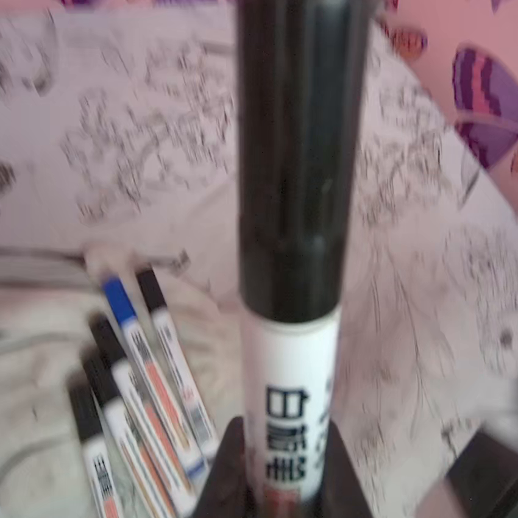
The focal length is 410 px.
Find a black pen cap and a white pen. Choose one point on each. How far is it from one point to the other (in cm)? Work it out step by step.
Black pen cap: pixel (106, 338), depth ≈ 28.4 cm
White pen: pixel (203, 429), depth ≈ 28.2 cm
Gap in the image plane ≈ 8.9 cm
Depth gap = 28.4 - 28.2 = 0.2 cm
Distance = √(gap in the image plane² + depth gap²) = √(8.9² + 0.2²) = 8.9 cm
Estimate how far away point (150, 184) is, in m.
0.37
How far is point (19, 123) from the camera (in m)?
0.34
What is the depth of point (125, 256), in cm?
32.7
